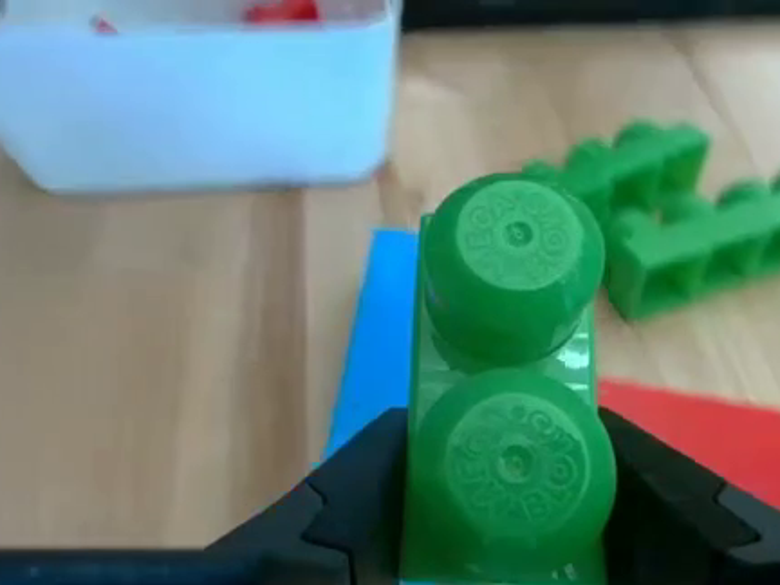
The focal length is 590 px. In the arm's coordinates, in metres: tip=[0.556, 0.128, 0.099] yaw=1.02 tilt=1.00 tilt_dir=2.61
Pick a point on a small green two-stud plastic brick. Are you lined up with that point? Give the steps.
Small green two-stud plastic brick: pixel (510, 434)
Going straight down, the gripper lands at: (494, 426)
Error right in the picture ≈ 0.000 m
Error up in the picture ≈ -0.017 m
Picture right, in the arm's axes = (cos(yaw), sin(yaw)) = (cos(1.02), sin(1.02)) = (0.523, 0.852)
Picture up, in the arm's axes = (-sin(yaw), cos(yaw)) = (-0.852, 0.523)
Move = error right · picture right + error up · picture up = 0.000 · (0.523, 0.852) + (-0.017) · (-0.852, 0.523) = (0.014, -0.009) m
New position = tip + move = (0.556, 0.128) + (0.014, -0.009) = (0.570, 0.119) m
Distance to move = √(0.014² + (-0.009)²) = 0.017 m
Lined up (within 0.02 m)? 0.017 < 0.02, so yes
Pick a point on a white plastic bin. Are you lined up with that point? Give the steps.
White plastic bin: pixel (147, 82)
Going straight down, the gripper lands at: (494, 426)
Error right in the picture ≈ -0.127 m
Error up in the picture ≈ 0.166 m
Picture right, in the arm's axes = (cos(yaw), sin(yaw)) = (cos(1.02), sin(1.02)) = (0.523, 0.852)
Picture up, in the arm's axes = (-sin(yaw), cos(yaw)) = (-0.852, 0.523)
Move = error right · picture right + error up · picture up = -0.127 · (0.523, 0.852) + 0.166 · (-0.852, 0.523) = (-0.208, -0.021) m
New position = tip + move = (0.556, 0.128) + (-0.208, -0.021) = (0.348, 0.107) m
Distance to move = √((-0.208)² + (-0.021)²) = 0.209 m
Lined up (within 0.02 m)? 0.209 ≥ 0.02, so no
